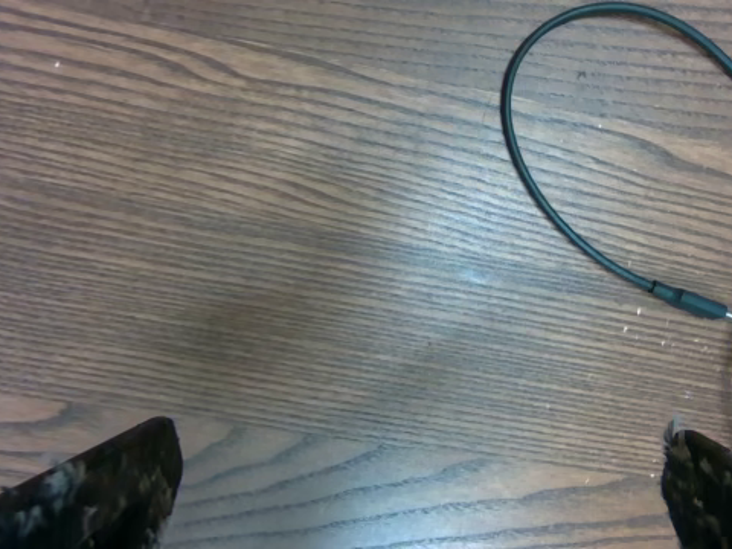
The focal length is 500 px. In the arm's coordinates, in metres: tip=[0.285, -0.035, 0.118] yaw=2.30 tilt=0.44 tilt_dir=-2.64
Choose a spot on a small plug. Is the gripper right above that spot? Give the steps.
Small plug: pixel (683, 299)
Where the gripper would land: (397, 344)
Error right in the picture ≈ 0.132 m
Error up in the picture ≈ 0.020 m
Picture right, in the arm's axes = (cos(yaw), sin(yaw)) = (cos(2.30), sin(2.30)) = (-0.666, 0.746)
Picture up, in the arm's axes = (-sin(yaw), cos(yaw)) = (-0.746, -0.666)
Move = error right × picture right + error up × picture up = 0.132 × (-0.666, 0.746) + 0.020 × (-0.746, -0.666) = (-0.103, 0.085) m
New position = tip + move = (0.285, -0.035) + (-0.103, 0.085) = (0.182, 0.050) m
Length of the move = √((-0.103)² + 0.085²) = 0.134 m
Lined up (within 0.02 m)? 0.134 ≥ 0.02, so no
